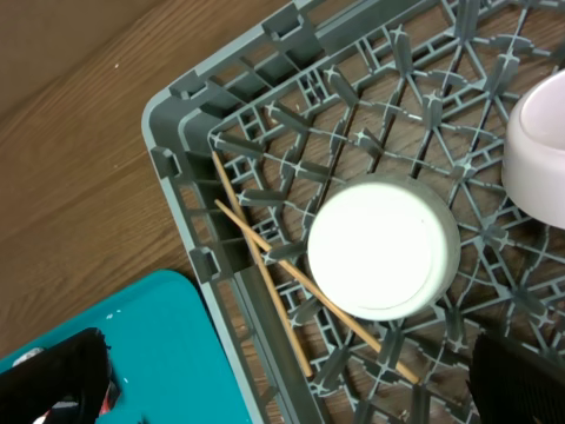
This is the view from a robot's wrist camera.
The scene depth at pixel 345,289 is 27 centimeters.
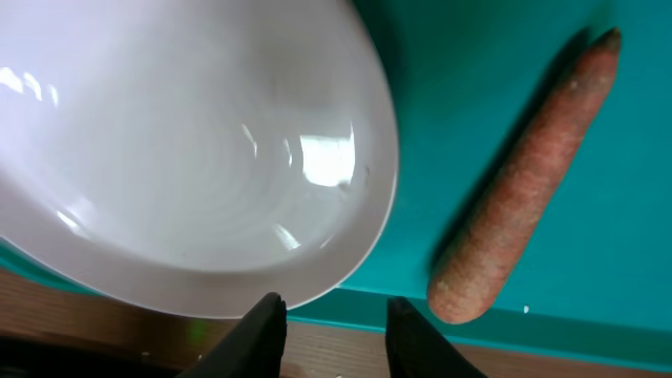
The scene depth at pixel 53,260 is 17 centimeters.
